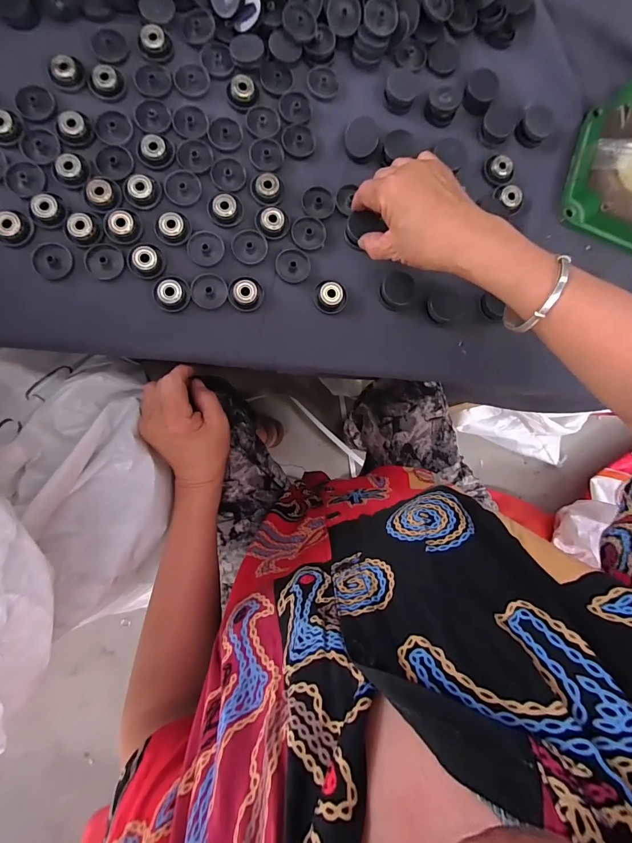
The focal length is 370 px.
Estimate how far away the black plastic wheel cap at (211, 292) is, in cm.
35.4
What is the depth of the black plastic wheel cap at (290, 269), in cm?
36.6
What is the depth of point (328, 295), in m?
0.359
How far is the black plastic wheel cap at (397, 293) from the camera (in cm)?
36.8
